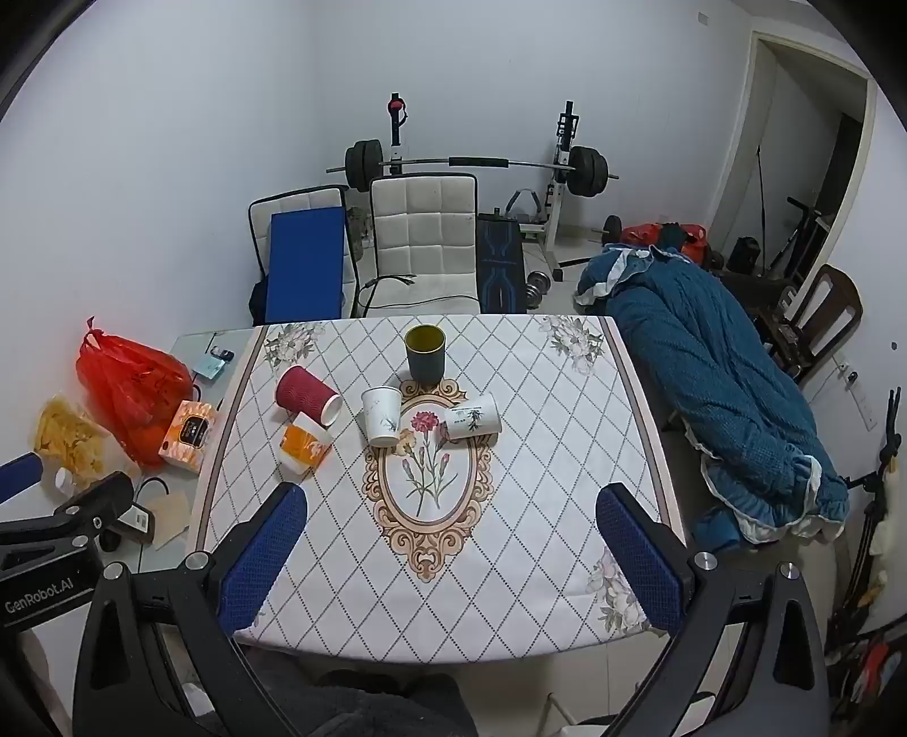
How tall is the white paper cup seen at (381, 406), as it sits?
roughly 6.9 centimeters
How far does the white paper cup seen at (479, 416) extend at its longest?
roughly 8.9 centimeters
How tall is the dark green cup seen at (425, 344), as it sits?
roughly 10.7 centimeters
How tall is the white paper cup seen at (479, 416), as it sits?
roughly 6.9 centimeters
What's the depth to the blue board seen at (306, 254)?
roughly 114.5 centimeters
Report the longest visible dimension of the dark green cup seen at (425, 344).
roughly 11.7 centimeters
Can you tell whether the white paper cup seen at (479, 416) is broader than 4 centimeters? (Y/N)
Y
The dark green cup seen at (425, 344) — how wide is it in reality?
roughly 6.4 centimeters
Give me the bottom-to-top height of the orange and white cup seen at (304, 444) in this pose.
roughly 7.6 centimeters
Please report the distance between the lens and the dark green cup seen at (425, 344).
roughly 63.8 centimeters
